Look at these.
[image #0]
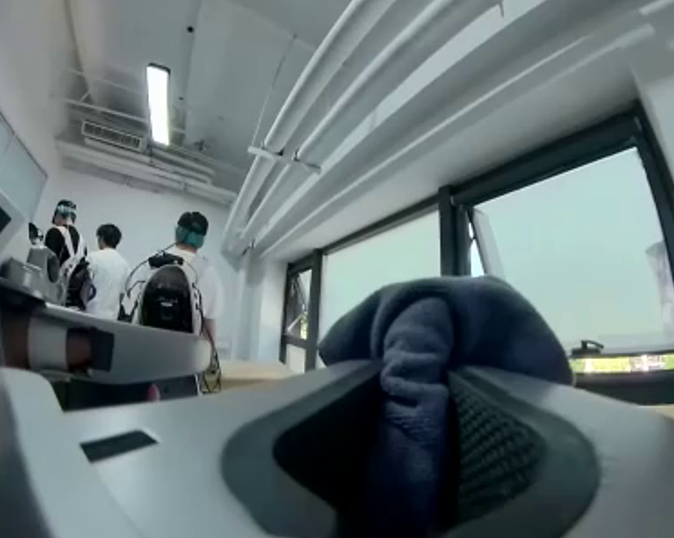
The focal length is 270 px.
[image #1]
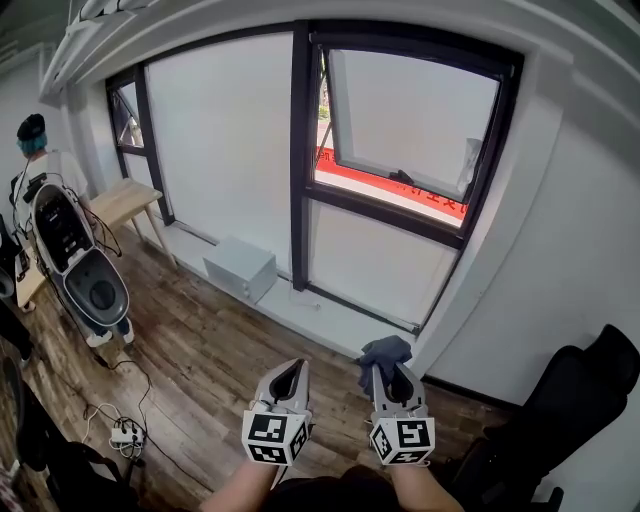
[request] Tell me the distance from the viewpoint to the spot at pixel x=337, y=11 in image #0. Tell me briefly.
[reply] Close to 145 cm.
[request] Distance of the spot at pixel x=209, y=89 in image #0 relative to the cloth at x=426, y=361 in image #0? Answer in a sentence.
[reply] I'd say 325 cm.
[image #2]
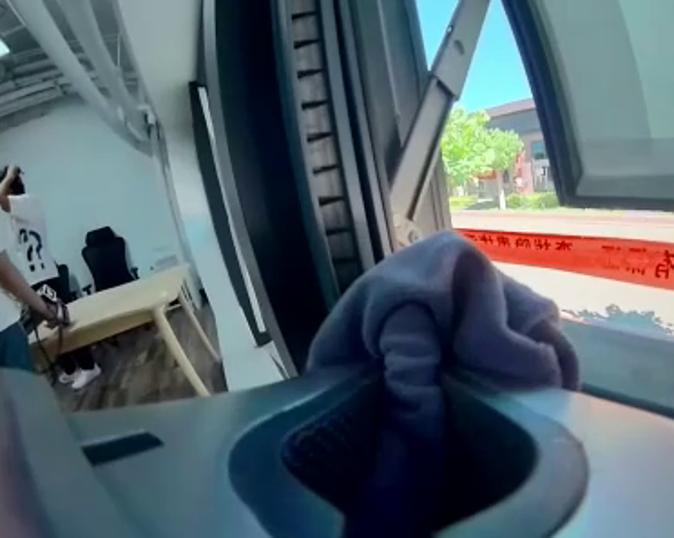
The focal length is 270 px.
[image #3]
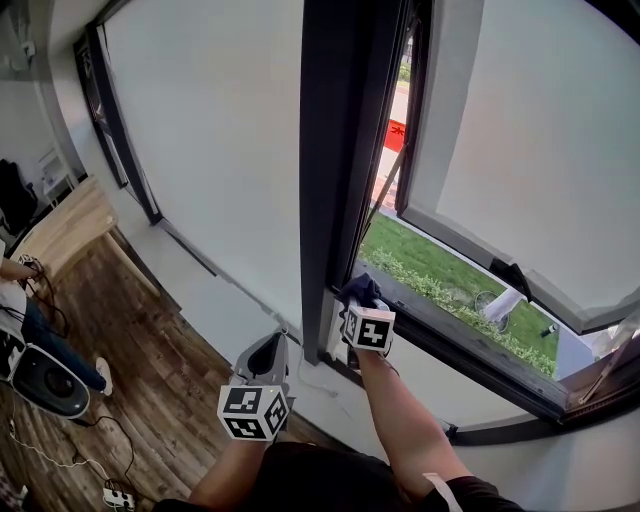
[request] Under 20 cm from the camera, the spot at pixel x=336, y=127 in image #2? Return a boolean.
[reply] True
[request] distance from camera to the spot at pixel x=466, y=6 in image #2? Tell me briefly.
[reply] Approximately 14 cm.
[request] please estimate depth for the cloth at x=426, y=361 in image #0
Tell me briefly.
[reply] Approximately 9 cm.
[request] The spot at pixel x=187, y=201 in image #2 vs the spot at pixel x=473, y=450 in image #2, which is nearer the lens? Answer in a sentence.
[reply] The spot at pixel x=473, y=450 in image #2 is closer to the camera.
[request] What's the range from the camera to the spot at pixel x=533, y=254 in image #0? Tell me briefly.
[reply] Somewhere near 96 cm.
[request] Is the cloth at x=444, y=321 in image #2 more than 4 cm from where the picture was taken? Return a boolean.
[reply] True
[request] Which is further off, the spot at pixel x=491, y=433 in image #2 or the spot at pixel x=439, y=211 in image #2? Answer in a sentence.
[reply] I think the spot at pixel x=439, y=211 in image #2.
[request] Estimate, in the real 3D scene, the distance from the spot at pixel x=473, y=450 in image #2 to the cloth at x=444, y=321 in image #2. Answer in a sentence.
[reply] My estimate is 5 cm.
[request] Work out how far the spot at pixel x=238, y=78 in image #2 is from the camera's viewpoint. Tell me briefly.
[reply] Roughly 12 cm.
